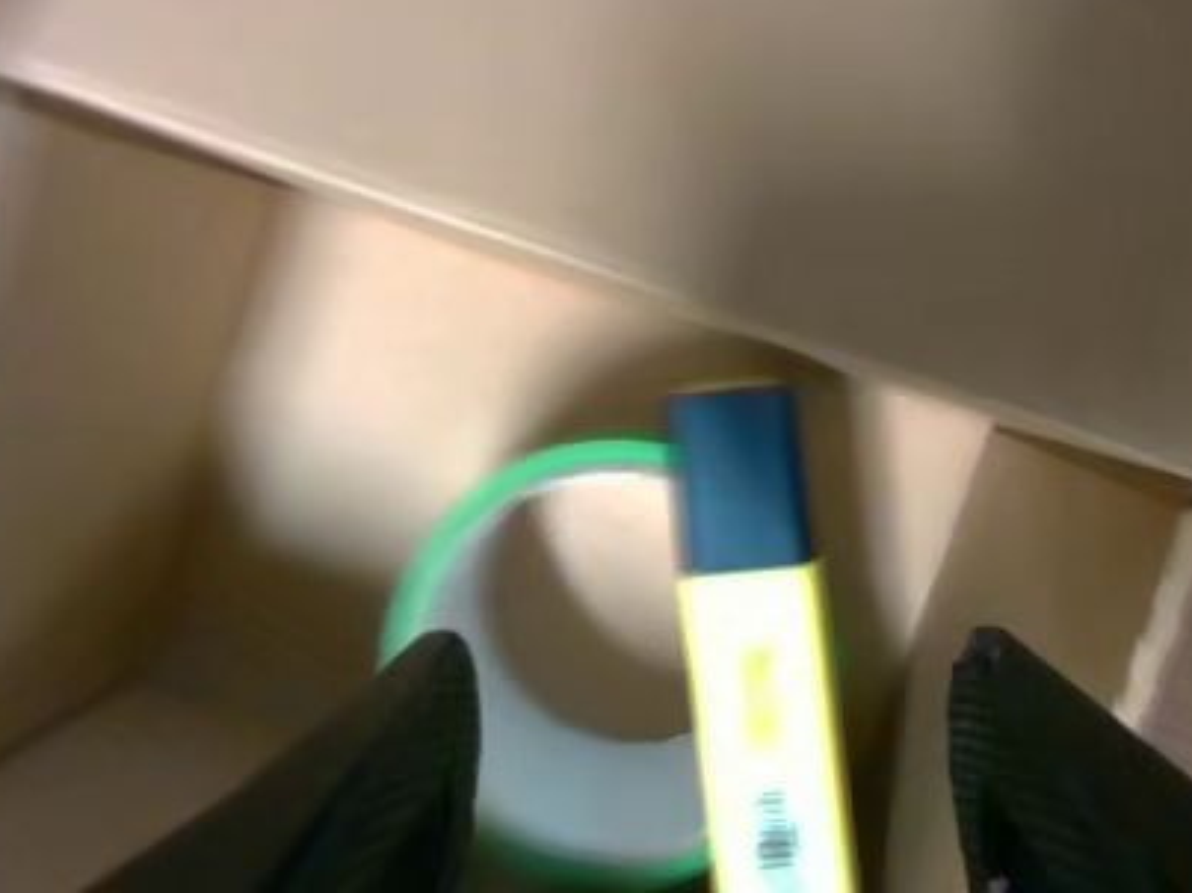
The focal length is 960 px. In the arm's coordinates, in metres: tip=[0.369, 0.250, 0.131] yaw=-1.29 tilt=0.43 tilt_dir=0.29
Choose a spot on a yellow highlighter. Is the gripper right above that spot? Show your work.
Yellow highlighter: pixel (752, 598)
Where the gripper would land: (709, 556)
Error right in the image ≈ 0.008 m
Error up in the image ≈ -0.006 m
Image right, in the arm's axes = (cos(yaw), sin(yaw)) = (cos(-1.29), sin(-1.29)) = (0.277, -0.961)
Image up, in the arm's axes = (-sin(yaw), cos(yaw)) = (0.961, 0.277)
Move = error right × image right + error up × image up = 0.008 × (0.277, -0.961) + (-0.006) × (0.961, 0.277) = (-0.004, -0.009) m
New position = tip + move = (0.369, 0.250) + (-0.004, -0.009) = (0.365, 0.241) m
Length of the move = √((-0.004)² + (-0.009)²) = 0.010 m
Lined up (within 0.02 m)? 0.010 < 0.02, so yes
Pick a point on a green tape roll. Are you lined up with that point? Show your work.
Green tape roll: pixel (587, 805)
Where the gripper would land: (709, 556)
Error right in the image ≈ -0.027 m
Error up in the image ≈ -0.065 m
Image right, in the arm's axes = (cos(yaw), sin(yaw)) = (cos(-1.29), sin(-1.29)) = (0.277, -0.961)
Image up, in the arm's axes = (-sin(yaw), cos(yaw)) = (0.961, 0.277)
Move = error right × image right + error up × image up = -0.027 × (0.277, -0.961) + (-0.065) × (0.961, 0.277) = (-0.070, 0.008) m
New position = tip + move = (0.369, 0.250) + (-0.070, 0.008) = (0.299, 0.258) m
Length of the move = √((-0.070)² + 0.008²) = 0.070 m
Lined up (within 0.02 m)? 0.070 ≥ 0.02, so no
